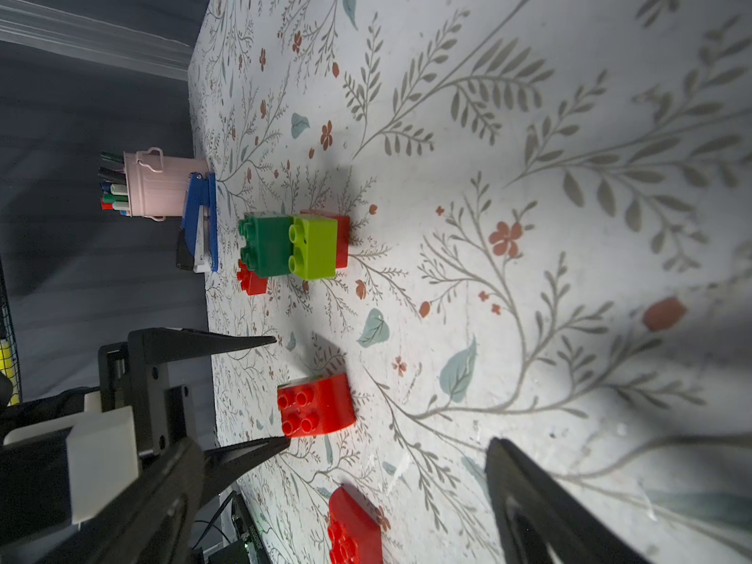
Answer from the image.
**Verify: width of the lime green brick near (313, 230) > 4 centimetres?**
no

